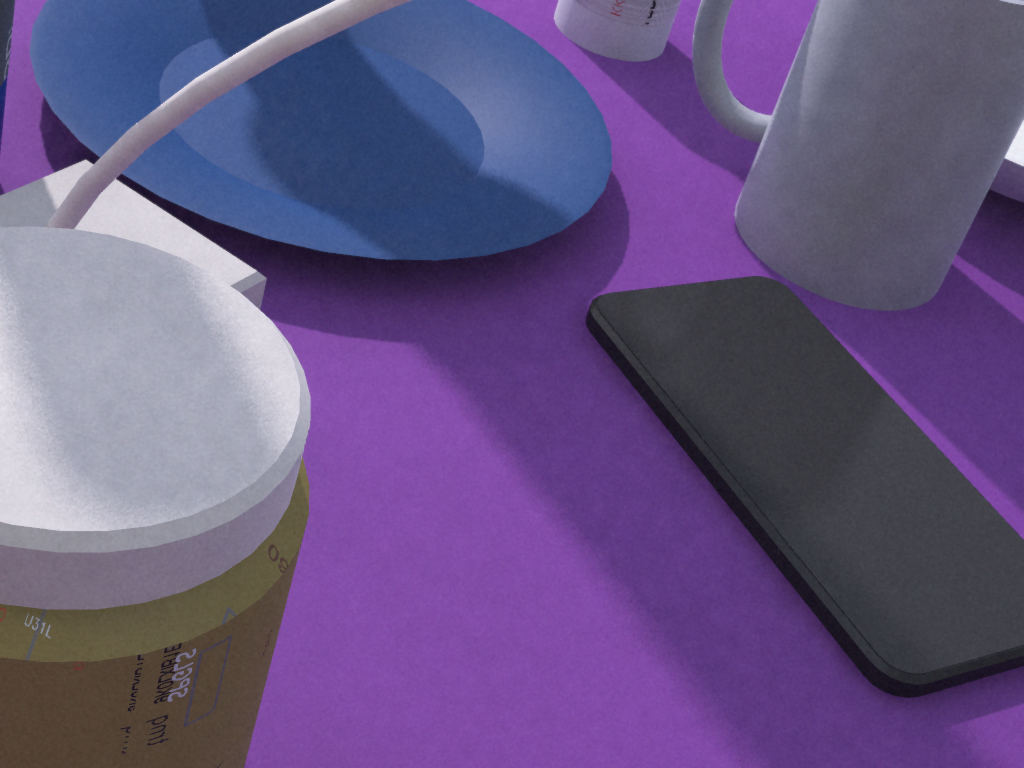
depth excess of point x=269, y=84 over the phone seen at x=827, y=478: 0.096 metres
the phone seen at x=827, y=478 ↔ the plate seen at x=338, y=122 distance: 0.202 metres
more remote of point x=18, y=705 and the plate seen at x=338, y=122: The plate seen at x=338, y=122
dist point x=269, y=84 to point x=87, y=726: 0.362 metres
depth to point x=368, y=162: 0.558 metres
